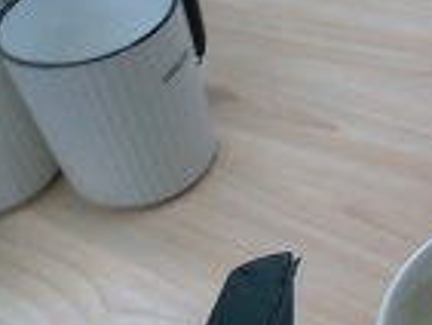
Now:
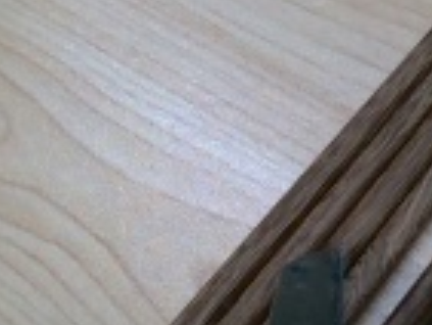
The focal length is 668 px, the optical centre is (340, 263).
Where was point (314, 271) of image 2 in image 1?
on the gripper
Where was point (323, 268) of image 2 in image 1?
on the gripper
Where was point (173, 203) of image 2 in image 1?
out of view
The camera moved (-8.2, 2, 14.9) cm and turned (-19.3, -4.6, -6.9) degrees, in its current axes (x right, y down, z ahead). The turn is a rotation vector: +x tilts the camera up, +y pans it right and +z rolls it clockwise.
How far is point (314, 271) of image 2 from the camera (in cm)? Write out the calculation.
Same point in image 1: it moves with the camera, so can't triangulate
Depth by eye ≈ 9.0 cm
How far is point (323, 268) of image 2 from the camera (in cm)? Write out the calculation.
Same point in image 1: it moves with the camera, so can't triangulate
Depth by eye ≈ 9.0 cm
